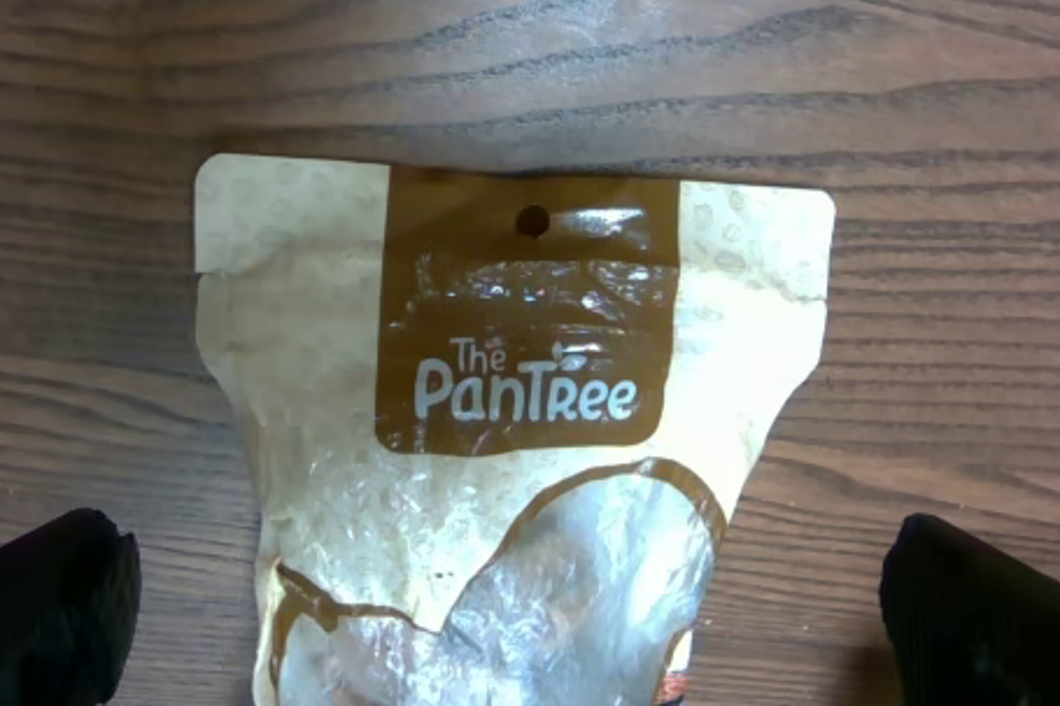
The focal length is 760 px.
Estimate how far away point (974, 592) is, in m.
0.08
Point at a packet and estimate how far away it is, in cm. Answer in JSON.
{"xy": [511, 353], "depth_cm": 17.3}
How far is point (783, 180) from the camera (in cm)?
19.7
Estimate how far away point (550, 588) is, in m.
0.20
